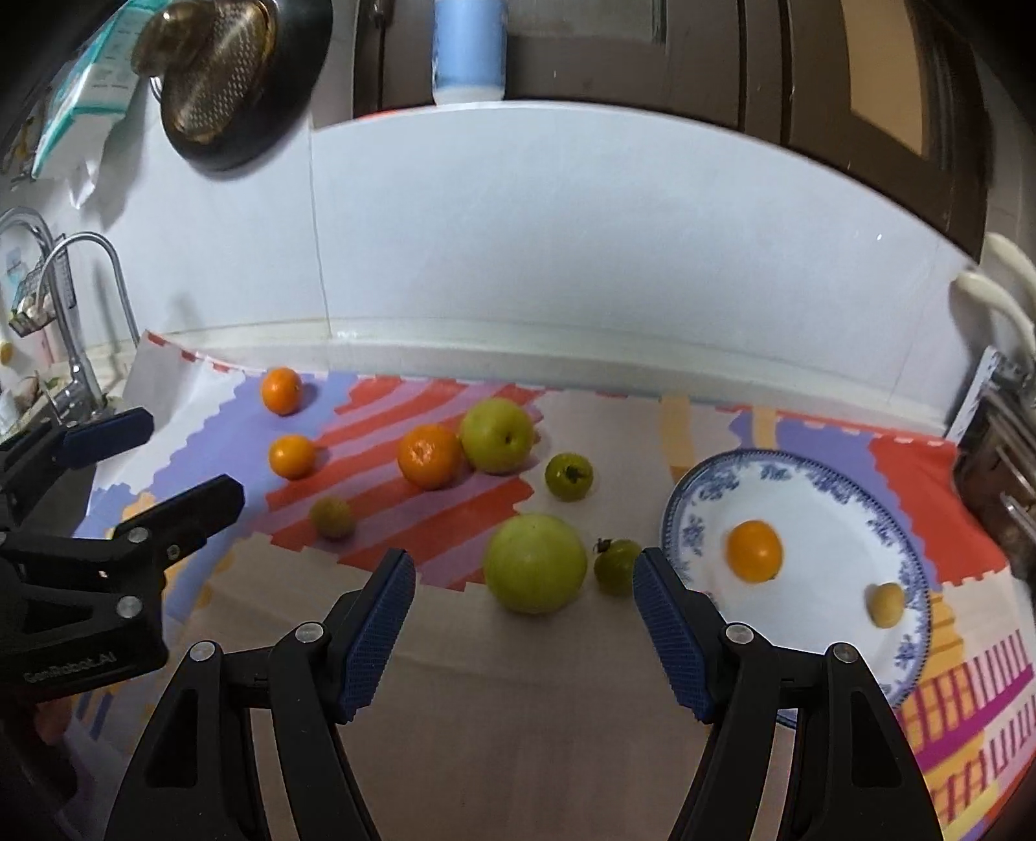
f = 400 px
The large green apple less wide than 0.081 meters?
Yes
Estimate how far from the lens the blue-rimmed plate is.
The camera is 0.236 meters from the blue-rimmed plate.
how far away is the large green apple from the camera in this shot
I'd estimate 0.168 meters.
Which is further into the scene, the small green fruit or the colourful mat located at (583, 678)?
The small green fruit is further.
